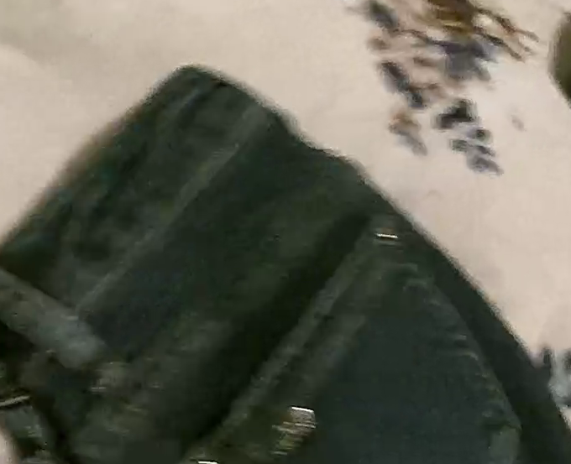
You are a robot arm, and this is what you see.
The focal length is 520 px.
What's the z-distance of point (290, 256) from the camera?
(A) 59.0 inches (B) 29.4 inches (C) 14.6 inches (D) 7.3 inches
D

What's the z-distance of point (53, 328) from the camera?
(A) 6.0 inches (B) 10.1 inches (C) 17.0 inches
A

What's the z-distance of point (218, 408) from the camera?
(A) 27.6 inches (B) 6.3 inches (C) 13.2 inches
B

